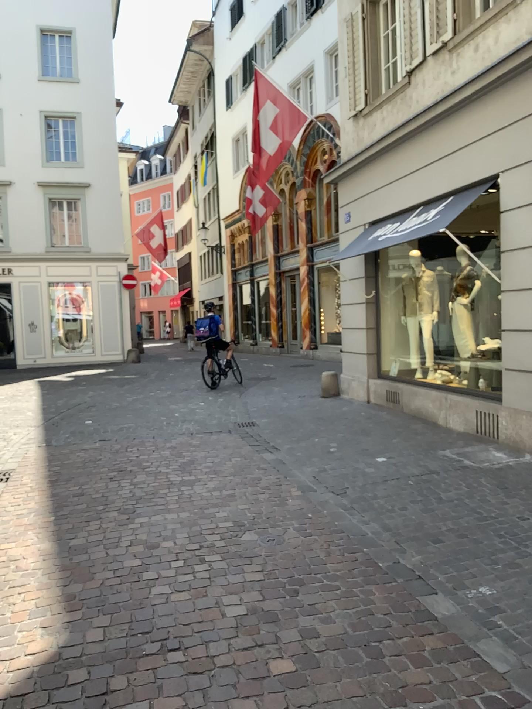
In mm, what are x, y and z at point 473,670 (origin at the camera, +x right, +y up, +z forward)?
(895, -1377, 2568)

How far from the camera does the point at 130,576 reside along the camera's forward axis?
138 inches

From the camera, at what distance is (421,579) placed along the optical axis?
3.43m

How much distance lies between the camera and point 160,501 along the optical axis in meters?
4.91

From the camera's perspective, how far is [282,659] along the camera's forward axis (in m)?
2.64

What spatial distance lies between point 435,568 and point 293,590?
90cm

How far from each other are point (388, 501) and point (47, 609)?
8.74 feet

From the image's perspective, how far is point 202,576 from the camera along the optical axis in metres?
3.47

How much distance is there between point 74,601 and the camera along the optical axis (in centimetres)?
322

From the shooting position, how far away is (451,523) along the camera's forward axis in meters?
4.23

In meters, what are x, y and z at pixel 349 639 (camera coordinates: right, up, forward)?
(0.39, -1.36, 2.80)

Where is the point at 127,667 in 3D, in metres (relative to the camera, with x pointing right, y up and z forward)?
(-0.61, -1.39, 2.61)

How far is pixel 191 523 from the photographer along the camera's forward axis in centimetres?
436

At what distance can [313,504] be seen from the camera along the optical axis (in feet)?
15.6

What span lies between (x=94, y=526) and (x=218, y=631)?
6.01 ft
